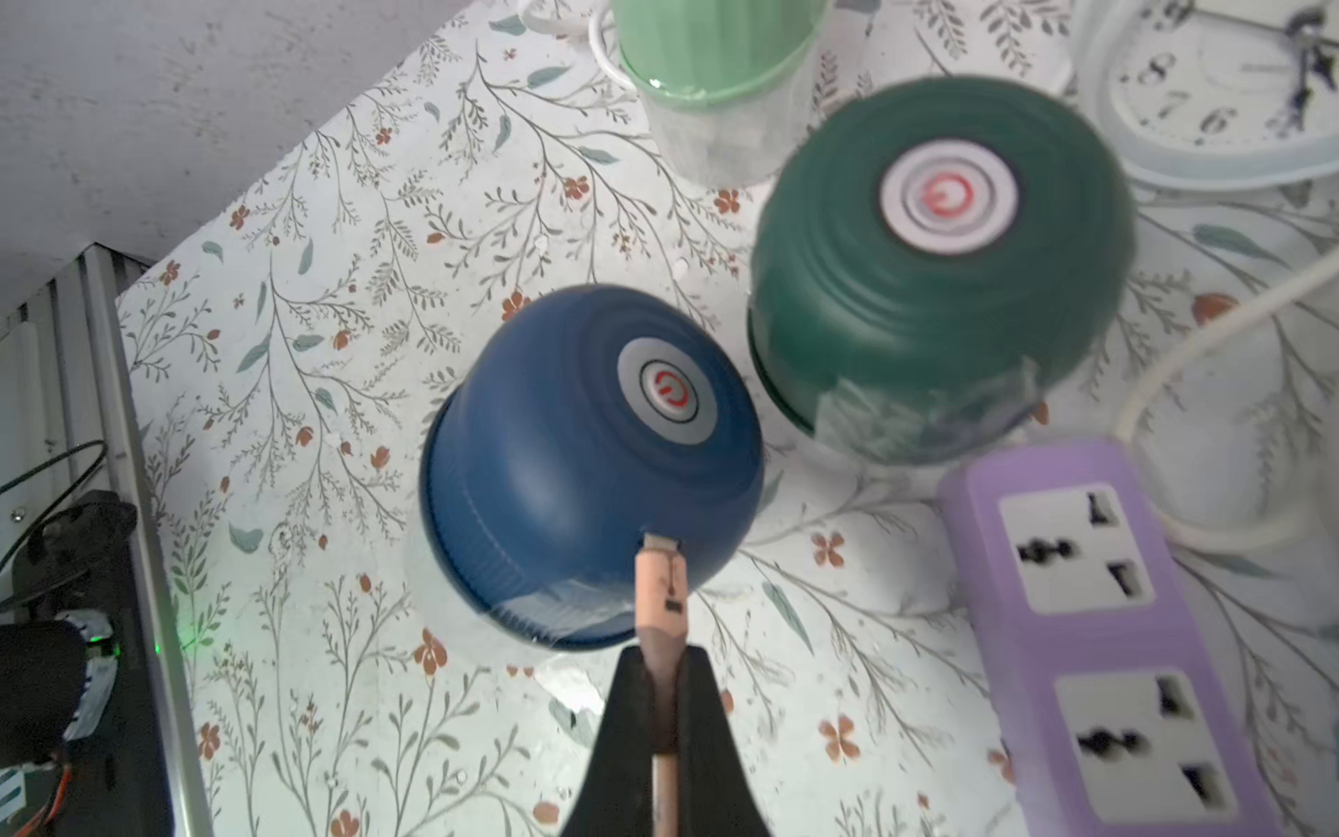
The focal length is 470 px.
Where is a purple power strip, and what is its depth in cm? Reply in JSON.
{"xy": [1086, 581], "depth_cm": 14.4}
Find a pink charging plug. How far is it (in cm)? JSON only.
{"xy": [657, 588], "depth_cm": 7.6}
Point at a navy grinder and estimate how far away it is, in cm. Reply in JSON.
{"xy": [579, 463], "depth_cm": 9.1}
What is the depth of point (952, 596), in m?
0.176
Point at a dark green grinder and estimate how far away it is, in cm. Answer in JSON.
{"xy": [935, 291], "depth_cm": 9.6}
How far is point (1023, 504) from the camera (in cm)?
15.3
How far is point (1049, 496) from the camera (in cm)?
15.1
